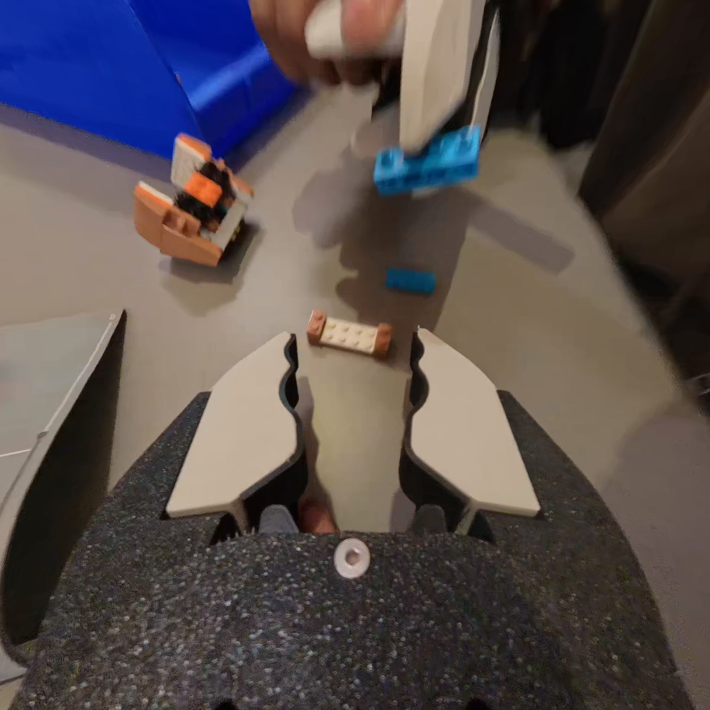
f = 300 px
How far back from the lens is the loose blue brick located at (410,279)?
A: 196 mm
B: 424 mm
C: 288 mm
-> A
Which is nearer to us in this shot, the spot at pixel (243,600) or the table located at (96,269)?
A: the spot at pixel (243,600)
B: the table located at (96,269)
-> A
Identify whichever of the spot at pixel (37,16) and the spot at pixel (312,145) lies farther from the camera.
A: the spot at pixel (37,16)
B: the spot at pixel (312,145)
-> B
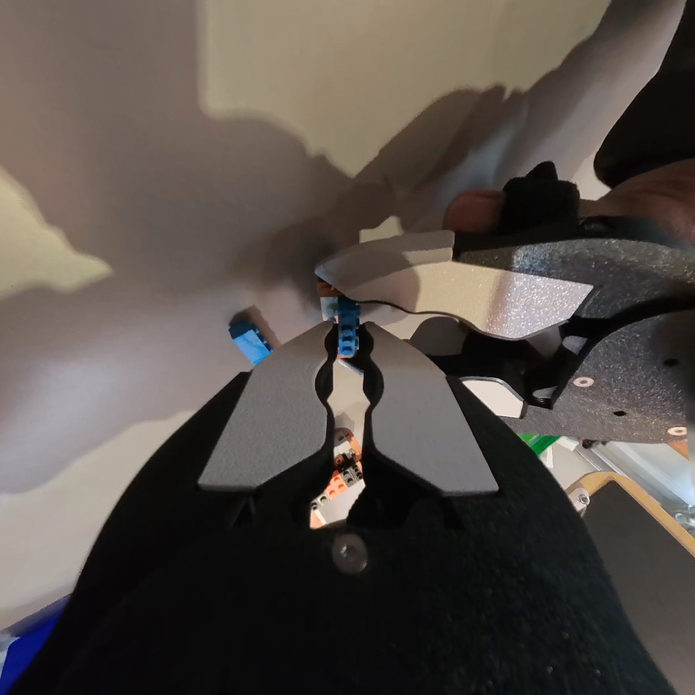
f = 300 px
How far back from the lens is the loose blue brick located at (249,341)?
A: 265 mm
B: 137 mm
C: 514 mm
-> B
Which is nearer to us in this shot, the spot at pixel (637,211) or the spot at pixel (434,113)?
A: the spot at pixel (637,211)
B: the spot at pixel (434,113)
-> A
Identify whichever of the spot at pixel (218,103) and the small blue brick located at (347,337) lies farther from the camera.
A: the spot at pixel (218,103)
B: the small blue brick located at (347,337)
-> B
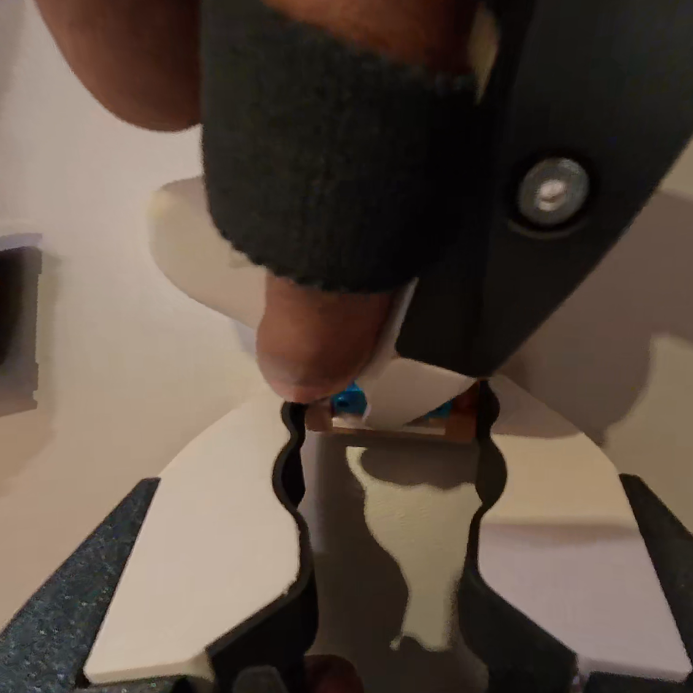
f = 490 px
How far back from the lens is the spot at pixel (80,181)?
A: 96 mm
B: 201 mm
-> B
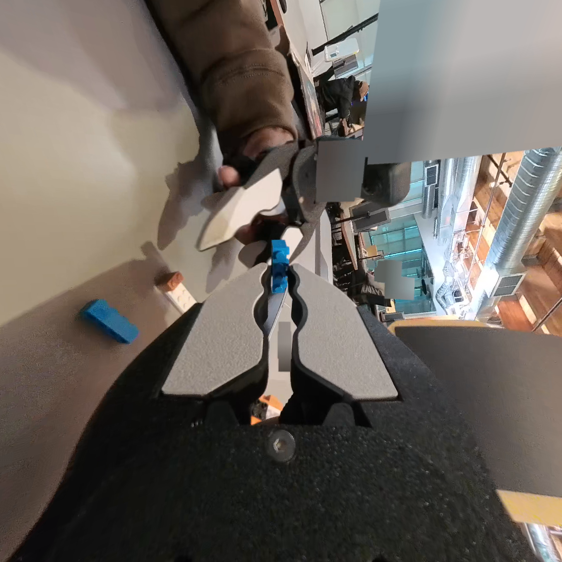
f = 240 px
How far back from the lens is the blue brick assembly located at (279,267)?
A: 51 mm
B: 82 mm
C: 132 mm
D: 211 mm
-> C
